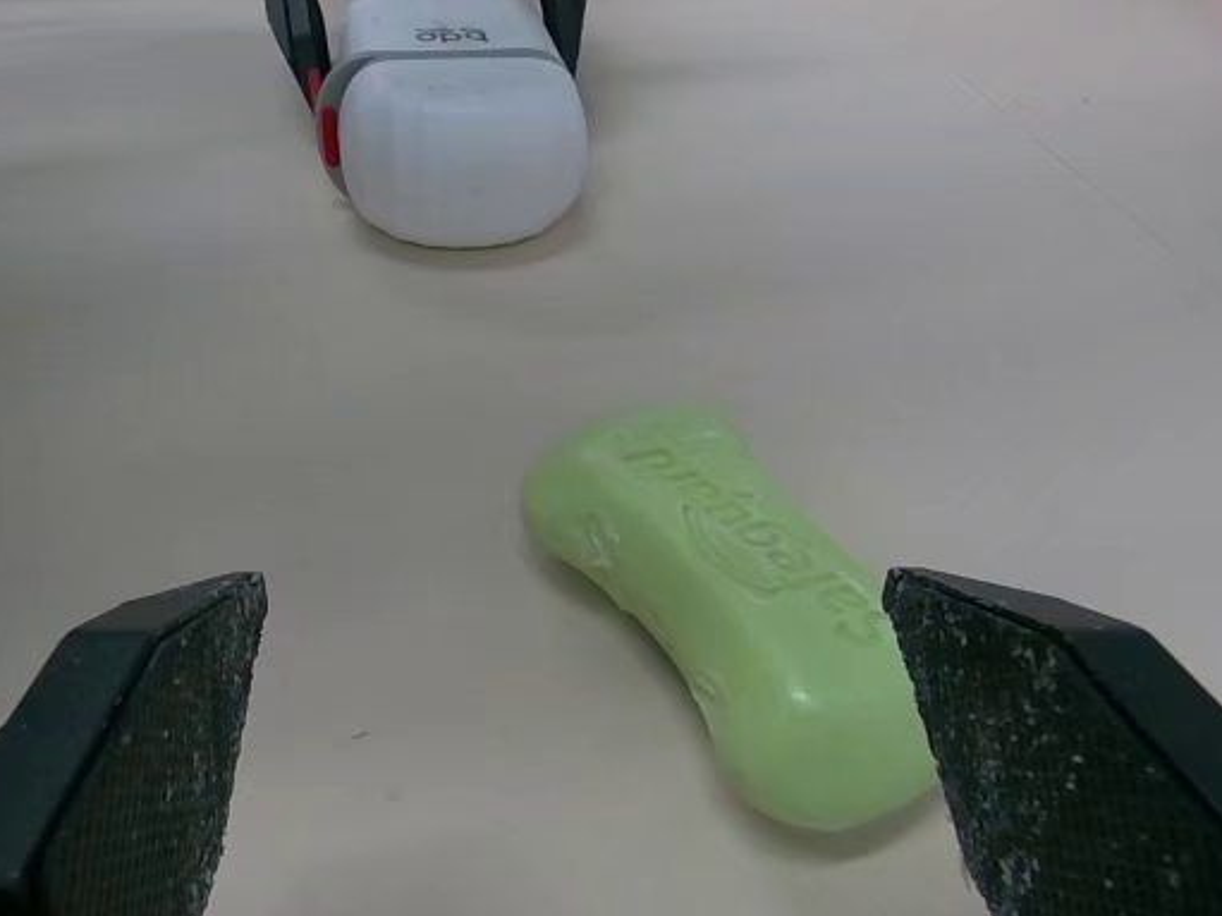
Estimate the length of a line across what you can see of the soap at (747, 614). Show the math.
Real span ~ 3.6 cm
Opposite edges: (680, 668), (837, 543)
Span in the image = sqrt((837 - 680)**2 + (668 - 543)**2) = 201 px
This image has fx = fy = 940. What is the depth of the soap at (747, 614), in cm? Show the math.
Distance from the camera = focal length * real span / span in the image = 940 * 3.6 / 201 = 16.8 cm
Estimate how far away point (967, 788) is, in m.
0.087
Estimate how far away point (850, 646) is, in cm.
14.7
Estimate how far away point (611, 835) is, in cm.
15.1
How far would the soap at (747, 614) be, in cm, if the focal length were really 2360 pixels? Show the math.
Distance from the camera = focal length * real span / span in the image = 2360 * 3.6 / 201 = 42.3 cm
